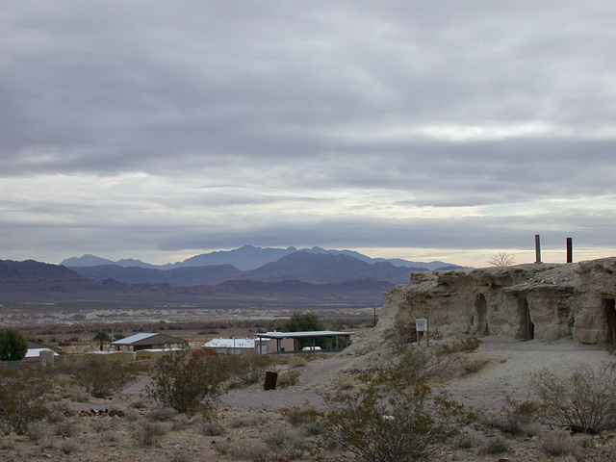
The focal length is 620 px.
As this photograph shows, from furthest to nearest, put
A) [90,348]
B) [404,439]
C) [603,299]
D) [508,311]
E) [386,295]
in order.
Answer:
[90,348] > [386,295] > [508,311] > [603,299] > [404,439]

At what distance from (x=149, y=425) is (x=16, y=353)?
3836 cm

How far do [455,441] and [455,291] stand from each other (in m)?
20.4

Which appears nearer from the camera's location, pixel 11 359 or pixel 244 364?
pixel 244 364

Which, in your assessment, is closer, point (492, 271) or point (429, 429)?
point (429, 429)

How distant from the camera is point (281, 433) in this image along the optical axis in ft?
42.3

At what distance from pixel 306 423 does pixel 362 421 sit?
490 cm

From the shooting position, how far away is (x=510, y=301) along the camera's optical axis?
2852 cm

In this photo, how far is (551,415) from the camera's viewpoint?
13742 mm

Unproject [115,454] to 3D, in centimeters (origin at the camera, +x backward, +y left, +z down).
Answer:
(-1202, 375, 435)

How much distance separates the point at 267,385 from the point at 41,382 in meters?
10.7

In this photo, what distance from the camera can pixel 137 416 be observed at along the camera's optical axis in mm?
17500

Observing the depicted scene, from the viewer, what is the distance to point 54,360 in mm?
40781

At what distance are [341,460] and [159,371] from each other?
9.46 metres

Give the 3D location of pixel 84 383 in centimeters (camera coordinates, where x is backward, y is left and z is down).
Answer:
(-2614, 947, 645)

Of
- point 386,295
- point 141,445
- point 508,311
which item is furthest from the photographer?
point 386,295

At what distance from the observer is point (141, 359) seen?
47125 millimetres

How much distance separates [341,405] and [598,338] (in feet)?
38.1

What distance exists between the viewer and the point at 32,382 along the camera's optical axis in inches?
671

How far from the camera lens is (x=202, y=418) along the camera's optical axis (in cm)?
1722

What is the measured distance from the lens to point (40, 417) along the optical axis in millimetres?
15070

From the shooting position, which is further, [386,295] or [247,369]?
[386,295]

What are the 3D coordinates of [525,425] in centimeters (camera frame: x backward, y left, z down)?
(-1320, -464, 417)
